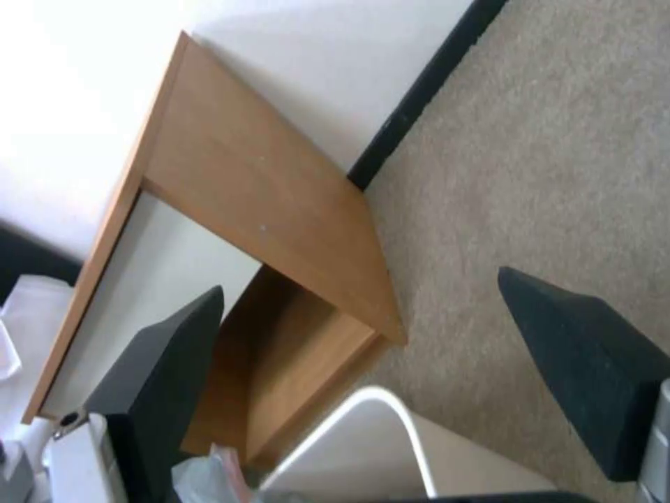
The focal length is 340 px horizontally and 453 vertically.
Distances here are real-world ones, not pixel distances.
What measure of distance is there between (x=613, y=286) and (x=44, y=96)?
87.7 centimetres

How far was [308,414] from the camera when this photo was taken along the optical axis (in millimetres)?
659

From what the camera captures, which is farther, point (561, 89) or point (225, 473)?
point (561, 89)

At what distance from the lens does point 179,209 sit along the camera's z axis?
35.9 cm

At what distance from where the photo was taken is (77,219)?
704 millimetres

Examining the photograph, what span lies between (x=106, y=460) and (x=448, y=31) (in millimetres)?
737

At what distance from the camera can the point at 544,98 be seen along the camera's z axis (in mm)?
527

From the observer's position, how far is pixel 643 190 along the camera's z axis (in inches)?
15.72

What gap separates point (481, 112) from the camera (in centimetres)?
61.0

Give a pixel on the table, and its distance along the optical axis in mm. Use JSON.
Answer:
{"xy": [259, 188], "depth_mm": 477}

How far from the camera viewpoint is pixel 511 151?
1.779ft

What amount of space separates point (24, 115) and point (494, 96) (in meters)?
0.825

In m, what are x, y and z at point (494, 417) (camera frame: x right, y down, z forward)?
(0.208, 0.164, 0.446)

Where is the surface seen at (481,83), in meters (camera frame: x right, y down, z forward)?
(0.268, -0.234, 0.628)

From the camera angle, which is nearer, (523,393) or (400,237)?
(523,393)

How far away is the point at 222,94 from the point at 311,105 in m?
0.194

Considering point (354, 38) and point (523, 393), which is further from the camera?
point (354, 38)

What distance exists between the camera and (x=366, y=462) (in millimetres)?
335
